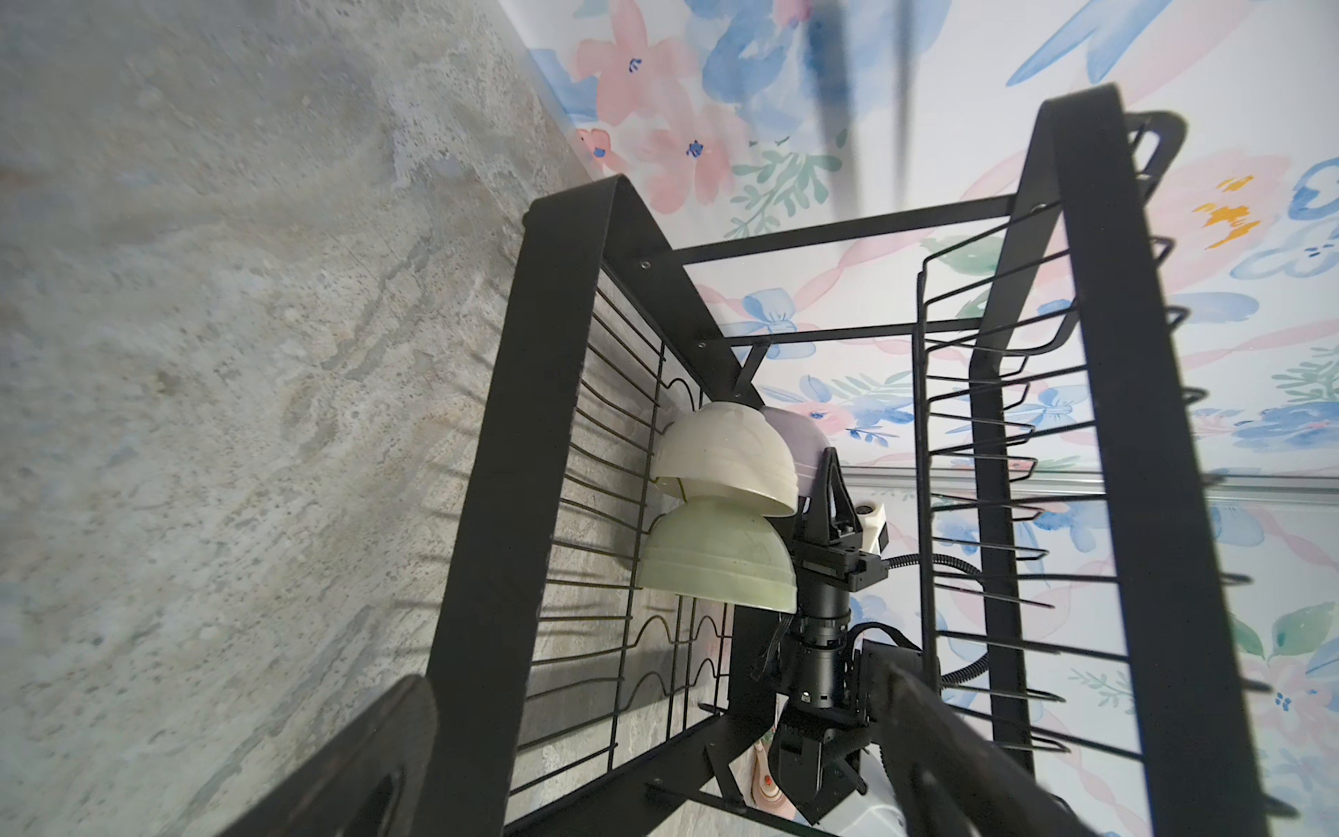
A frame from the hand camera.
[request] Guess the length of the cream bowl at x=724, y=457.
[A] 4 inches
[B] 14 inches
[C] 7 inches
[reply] A
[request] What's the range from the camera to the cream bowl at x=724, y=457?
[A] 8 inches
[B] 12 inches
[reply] B
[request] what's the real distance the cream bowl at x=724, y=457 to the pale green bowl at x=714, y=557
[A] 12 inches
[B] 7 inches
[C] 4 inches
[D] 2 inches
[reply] D
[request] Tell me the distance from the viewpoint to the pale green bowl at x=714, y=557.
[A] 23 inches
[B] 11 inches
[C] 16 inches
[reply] B
